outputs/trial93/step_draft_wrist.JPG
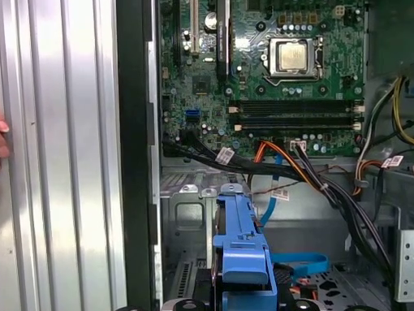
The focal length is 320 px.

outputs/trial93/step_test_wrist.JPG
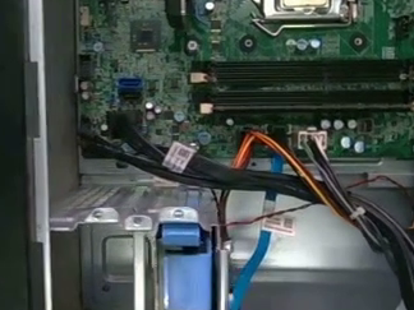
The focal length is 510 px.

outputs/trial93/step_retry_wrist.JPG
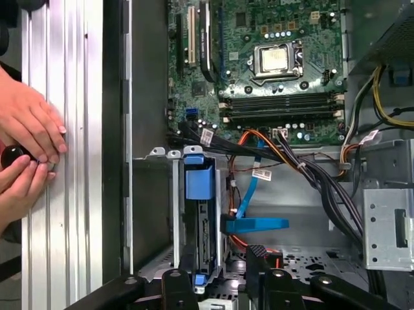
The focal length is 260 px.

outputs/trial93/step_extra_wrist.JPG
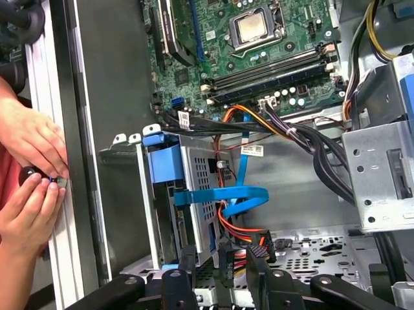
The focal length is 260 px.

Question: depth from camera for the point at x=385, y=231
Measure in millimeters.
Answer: roughly 157 mm

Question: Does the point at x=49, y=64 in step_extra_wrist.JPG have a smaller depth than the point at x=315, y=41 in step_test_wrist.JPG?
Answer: no

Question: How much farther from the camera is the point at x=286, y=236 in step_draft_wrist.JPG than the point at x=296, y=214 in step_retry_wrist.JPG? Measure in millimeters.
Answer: 59 mm

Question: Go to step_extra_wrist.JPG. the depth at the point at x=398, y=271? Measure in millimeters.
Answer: roughly 149 mm

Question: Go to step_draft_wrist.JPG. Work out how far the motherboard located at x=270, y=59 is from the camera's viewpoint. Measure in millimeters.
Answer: roughly 384 mm

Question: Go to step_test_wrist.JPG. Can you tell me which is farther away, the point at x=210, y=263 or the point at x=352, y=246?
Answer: the point at x=352, y=246

